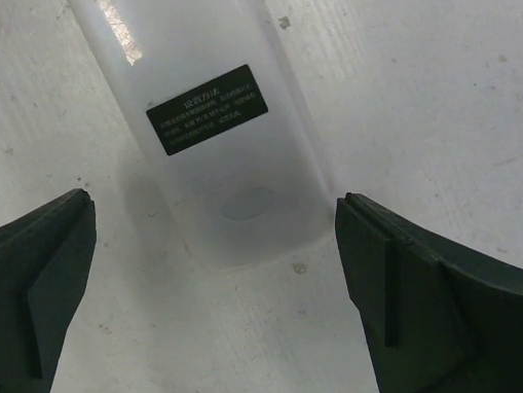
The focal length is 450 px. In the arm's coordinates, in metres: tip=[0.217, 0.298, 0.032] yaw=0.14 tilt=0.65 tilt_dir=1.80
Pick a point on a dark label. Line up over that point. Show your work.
Dark label: at (222, 104)
Spot straight below the gripper: (215, 197)
Offset right in the picture: about 0.003 m
Offset up in the picture: about 0.033 m
Picture right, in the arm's axes = (cos(yaw), sin(yaw)) = (cos(0.14), sin(0.14)) = (0.990, 0.140)
Picture up, in the arm's axes = (-sin(yaw), cos(yaw)) = (-0.140, 0.990)
Move = offset right * picture right + offset up * picture up = 0.003 * (0.990, 0.140) + 0.033 * (-0.140, 0.990) = (-0.002, 0.033) m
New position = tip + move = (0.217, 0.298) + (-0.002, 0.033) = (0.215, 0.331) m
Length of the move = sqrt((-0.002)^2 + 0.033^2) = 0.033 m
Lined up already (within 0.02 m)? 0.033 >= 0.02, so no
